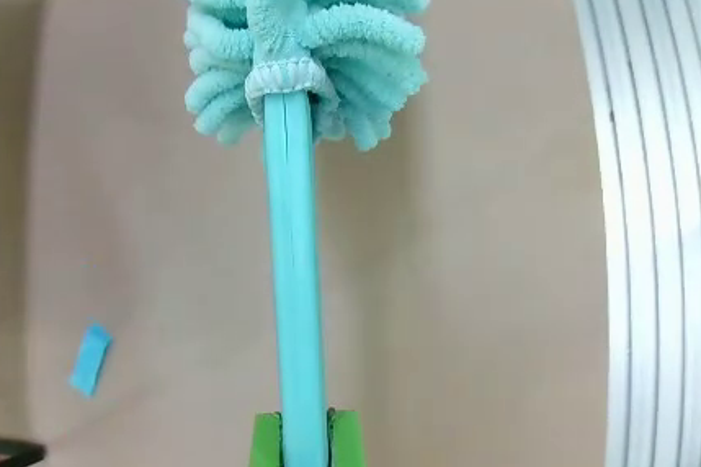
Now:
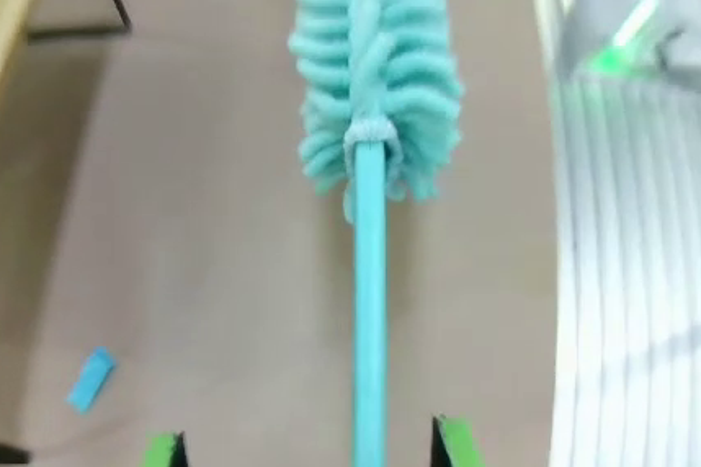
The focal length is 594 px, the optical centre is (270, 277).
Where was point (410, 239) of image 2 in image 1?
[422, 144]
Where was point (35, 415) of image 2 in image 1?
[41, 405]
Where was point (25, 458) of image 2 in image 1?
[40, 452]
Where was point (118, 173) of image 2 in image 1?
[78, 123]
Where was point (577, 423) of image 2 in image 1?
[635, 318]
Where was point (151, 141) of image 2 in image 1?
[108, 78]
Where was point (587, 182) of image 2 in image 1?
[618, 40]
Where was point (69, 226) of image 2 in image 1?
[37, 192]
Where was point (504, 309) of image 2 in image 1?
[541, 215]
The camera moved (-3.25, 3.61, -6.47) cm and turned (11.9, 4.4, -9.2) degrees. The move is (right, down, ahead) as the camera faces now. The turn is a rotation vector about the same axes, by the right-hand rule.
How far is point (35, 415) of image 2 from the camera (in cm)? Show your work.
Match in image 1: (41, 405)
Lens distortion: too large to triangulate
Depth ≈ 43.6 cm
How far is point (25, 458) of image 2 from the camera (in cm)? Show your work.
Match in image 1: (40, 452)
Lens distortion: too large to triangulate
Depth ≈ 42.0 cm
